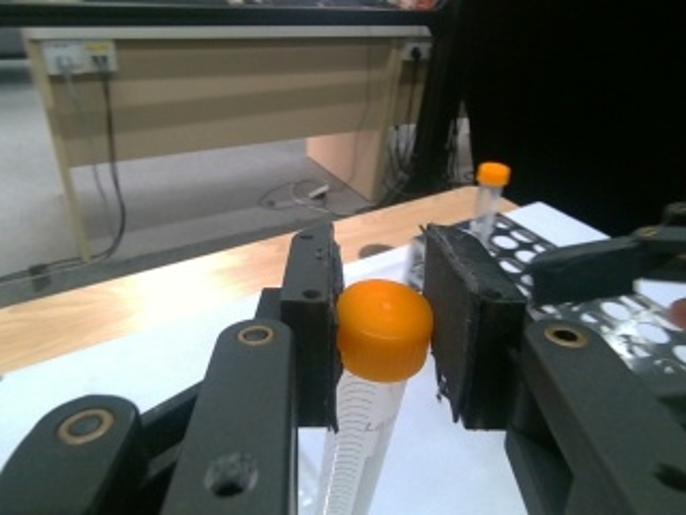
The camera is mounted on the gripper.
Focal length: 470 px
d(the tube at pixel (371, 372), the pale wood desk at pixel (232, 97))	60.6 inches
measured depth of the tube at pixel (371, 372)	3.5 inches
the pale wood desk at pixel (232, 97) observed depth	58.4 inches
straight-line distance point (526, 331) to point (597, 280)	5.3 inches
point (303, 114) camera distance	64.7 inches
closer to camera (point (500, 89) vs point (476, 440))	Point (476, 440)
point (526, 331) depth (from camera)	2.8 inches
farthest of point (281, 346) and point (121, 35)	Point (121, 35)
